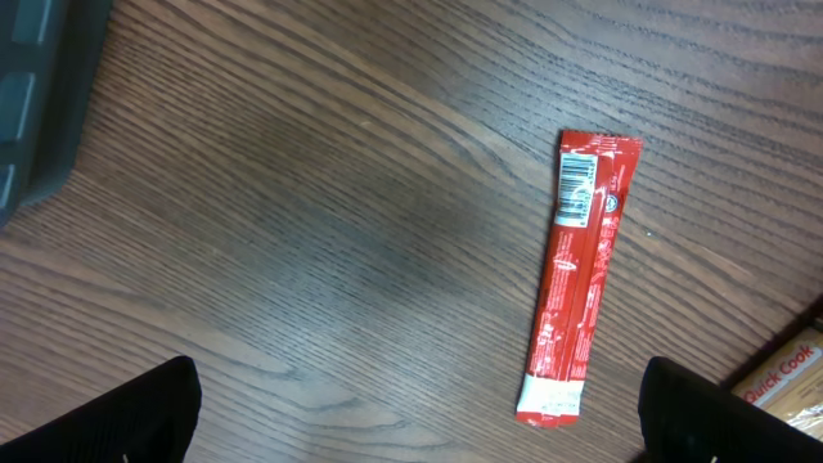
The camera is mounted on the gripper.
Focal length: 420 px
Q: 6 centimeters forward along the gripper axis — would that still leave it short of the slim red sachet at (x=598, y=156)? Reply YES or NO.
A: YES
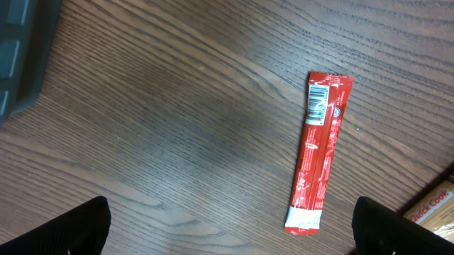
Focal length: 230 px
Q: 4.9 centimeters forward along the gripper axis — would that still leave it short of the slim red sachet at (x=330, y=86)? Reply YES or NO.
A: YES
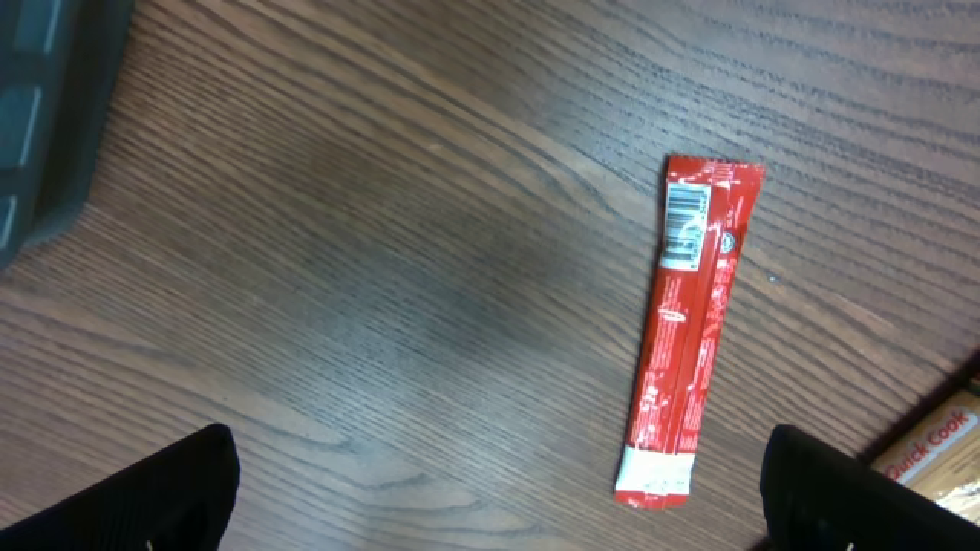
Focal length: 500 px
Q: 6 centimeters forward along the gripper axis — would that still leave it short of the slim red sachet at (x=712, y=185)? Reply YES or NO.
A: YES
